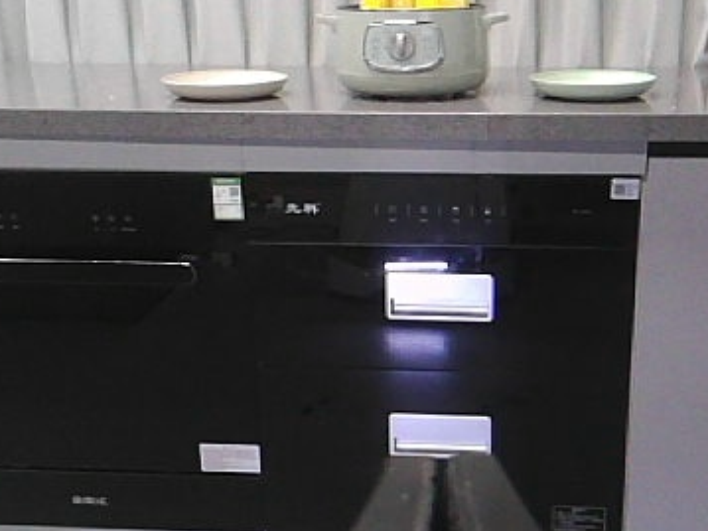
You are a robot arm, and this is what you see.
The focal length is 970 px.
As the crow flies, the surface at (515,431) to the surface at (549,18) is 875 millimeters.
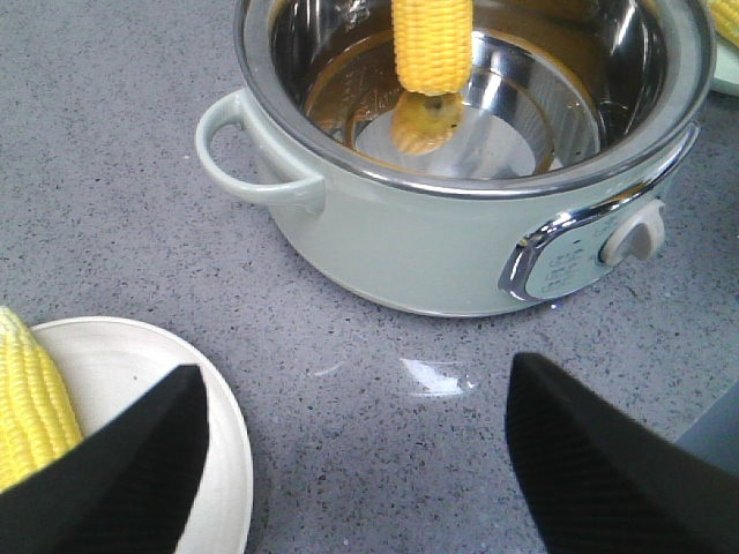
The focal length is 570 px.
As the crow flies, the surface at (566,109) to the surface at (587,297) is 120 millimeters.
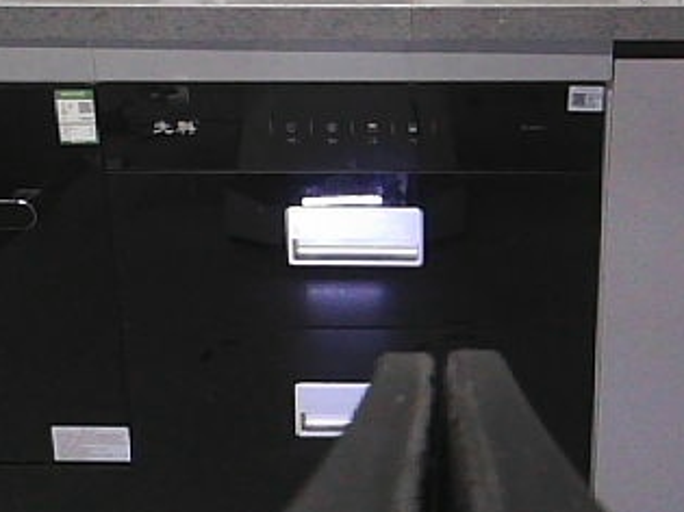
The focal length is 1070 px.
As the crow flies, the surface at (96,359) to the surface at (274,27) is 492 millimeters.
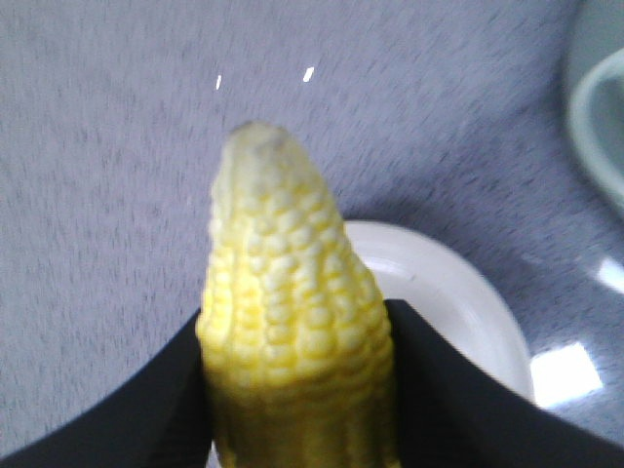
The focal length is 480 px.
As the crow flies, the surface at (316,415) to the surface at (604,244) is 272 millimeters.
